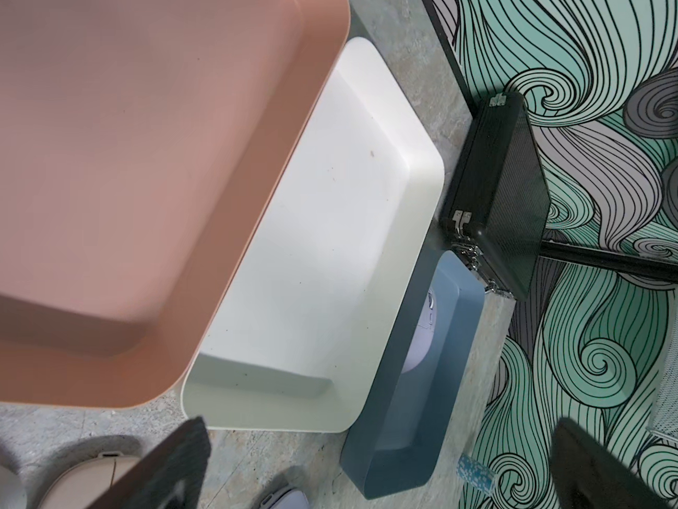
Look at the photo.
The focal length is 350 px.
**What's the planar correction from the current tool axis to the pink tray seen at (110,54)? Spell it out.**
one hundred thirty-five millimetres left, then eighty-three millimetres up

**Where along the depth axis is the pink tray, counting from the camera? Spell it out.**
one hundred seventy-eight millimetres

